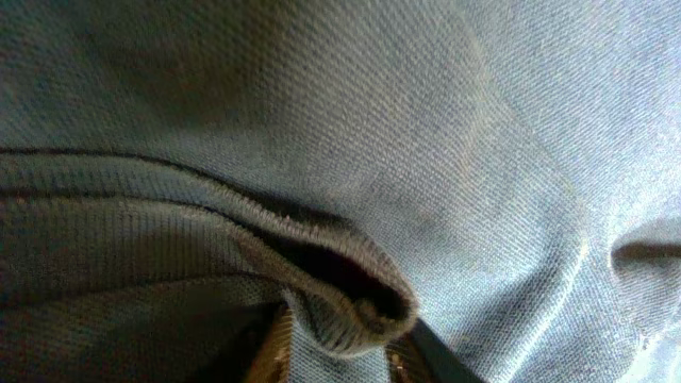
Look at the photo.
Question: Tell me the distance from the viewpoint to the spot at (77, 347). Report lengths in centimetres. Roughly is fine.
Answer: Maybe 7 centimetres.

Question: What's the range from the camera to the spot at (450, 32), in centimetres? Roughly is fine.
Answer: It's about 7 centimetres away.

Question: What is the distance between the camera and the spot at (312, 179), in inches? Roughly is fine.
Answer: About 3 inches.

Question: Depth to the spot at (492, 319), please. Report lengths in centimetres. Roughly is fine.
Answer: 10 centimetres or so.

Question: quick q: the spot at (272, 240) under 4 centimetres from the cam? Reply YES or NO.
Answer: NO

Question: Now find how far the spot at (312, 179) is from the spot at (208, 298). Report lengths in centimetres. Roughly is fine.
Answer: Approximately 4 centimetres.

